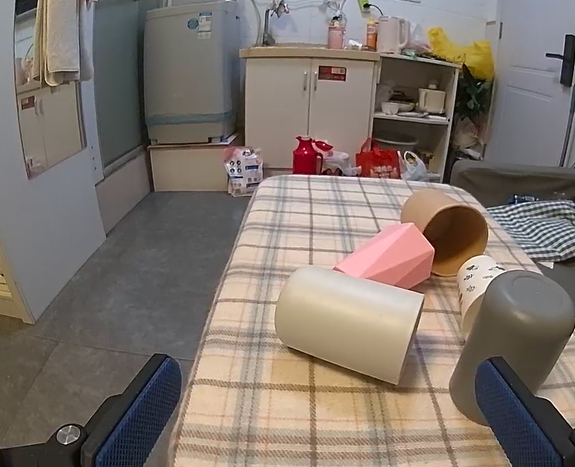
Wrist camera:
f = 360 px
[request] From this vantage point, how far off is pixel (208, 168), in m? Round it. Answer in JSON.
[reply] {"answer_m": 1.99}
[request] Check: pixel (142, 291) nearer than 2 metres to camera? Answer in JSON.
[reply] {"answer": true}
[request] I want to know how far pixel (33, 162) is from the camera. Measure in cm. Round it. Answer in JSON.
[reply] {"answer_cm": 101}
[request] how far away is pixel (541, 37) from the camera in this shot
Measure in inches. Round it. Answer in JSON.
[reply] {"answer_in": 51}
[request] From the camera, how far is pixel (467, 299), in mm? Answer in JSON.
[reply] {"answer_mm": 277}
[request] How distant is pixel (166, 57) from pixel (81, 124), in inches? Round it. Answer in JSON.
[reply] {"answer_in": 26}
